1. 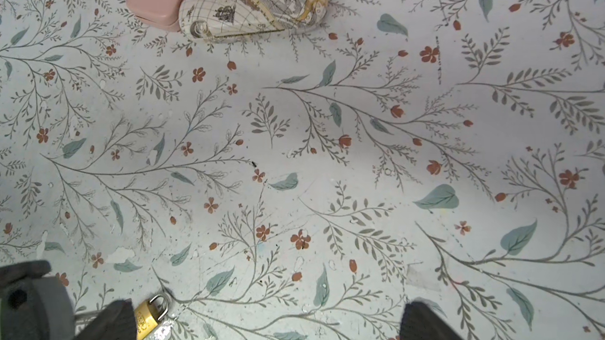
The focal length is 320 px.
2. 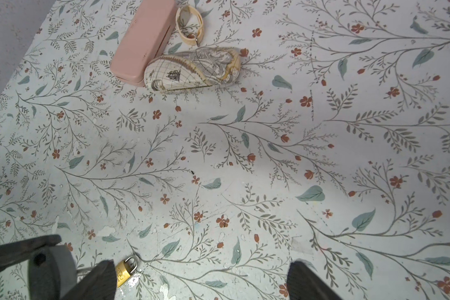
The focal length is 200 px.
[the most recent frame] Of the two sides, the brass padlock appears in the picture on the left.
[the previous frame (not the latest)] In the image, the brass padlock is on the left.
